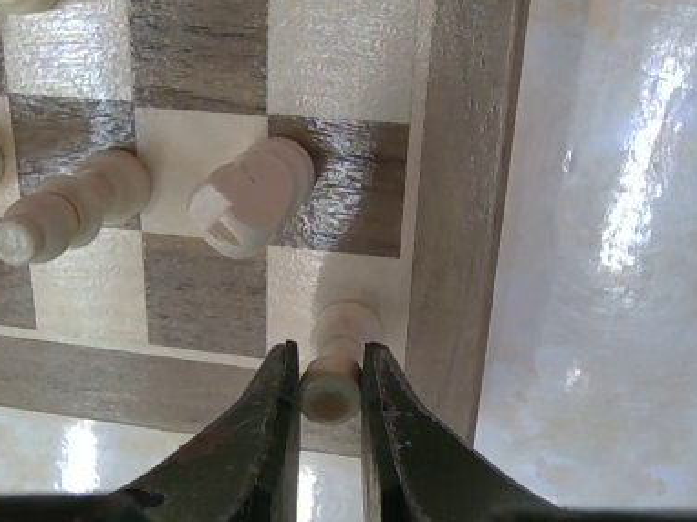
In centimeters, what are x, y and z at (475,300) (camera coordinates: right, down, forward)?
(2.9, 0.9, 16.2)

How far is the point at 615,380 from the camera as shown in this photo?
190 mm

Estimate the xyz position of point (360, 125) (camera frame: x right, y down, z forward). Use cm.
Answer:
(0.2, -2.9, 15.2)

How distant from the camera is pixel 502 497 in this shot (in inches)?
2.93

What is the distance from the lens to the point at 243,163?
0.450 ft

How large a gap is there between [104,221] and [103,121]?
0.95 inches

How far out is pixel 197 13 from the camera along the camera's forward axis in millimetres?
150

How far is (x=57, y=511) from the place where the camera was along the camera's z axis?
1.32 inches

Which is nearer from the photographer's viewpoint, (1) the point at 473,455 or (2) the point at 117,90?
(1) the point at 473,455

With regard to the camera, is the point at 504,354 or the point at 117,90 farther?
the point at 504,354

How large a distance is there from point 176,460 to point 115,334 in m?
0.102

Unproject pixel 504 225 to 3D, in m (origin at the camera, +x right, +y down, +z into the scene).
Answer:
(0.039, -0.009, 0.181)

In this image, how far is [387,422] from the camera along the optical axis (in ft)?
0.326

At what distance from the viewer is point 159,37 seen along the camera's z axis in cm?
15.3

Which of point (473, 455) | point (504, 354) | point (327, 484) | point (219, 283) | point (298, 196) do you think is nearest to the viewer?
point (473, 455)

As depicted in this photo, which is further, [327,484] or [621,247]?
[327,484]

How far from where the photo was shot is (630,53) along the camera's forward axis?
0.534ft

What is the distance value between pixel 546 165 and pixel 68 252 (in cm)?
11.9

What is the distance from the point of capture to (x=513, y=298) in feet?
0.614

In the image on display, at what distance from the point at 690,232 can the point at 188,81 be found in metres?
0.124

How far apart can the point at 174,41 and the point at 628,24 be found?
10.1 centimetres

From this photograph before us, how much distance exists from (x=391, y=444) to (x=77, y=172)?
0.326 feet

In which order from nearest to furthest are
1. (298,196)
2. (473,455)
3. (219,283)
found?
(473,455) → (298,196) → (219,283)
